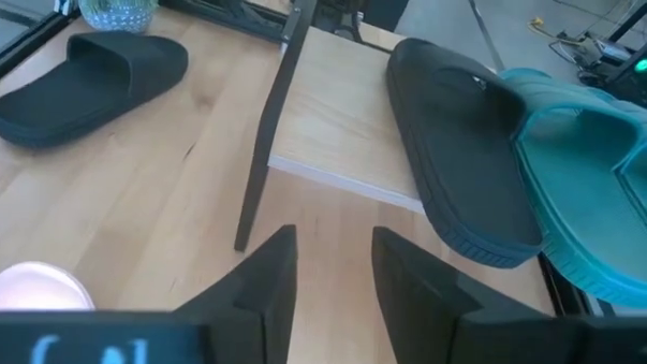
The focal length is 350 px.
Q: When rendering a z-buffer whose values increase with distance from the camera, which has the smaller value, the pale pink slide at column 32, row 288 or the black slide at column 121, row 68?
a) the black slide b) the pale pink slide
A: b
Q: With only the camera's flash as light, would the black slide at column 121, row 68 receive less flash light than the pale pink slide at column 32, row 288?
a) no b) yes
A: b
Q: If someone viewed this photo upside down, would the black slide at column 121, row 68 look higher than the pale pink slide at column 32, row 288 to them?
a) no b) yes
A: a
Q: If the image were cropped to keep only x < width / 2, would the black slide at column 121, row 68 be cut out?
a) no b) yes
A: a
